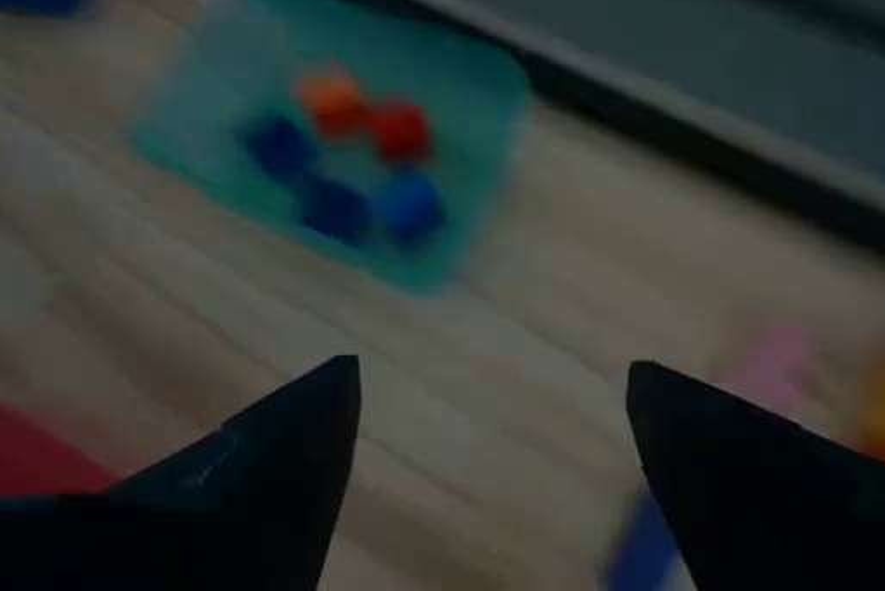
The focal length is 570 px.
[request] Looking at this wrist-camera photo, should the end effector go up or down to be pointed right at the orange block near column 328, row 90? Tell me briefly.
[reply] Shift up, then it points at the orange block near column 328, row 90.
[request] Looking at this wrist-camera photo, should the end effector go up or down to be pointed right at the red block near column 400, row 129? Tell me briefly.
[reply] Shift up, then it points at the red block near column 400, row 129.
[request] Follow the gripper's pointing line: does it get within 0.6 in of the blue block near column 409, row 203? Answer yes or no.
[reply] no
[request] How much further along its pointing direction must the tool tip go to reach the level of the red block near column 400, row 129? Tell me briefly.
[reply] 9.2 in ahead.
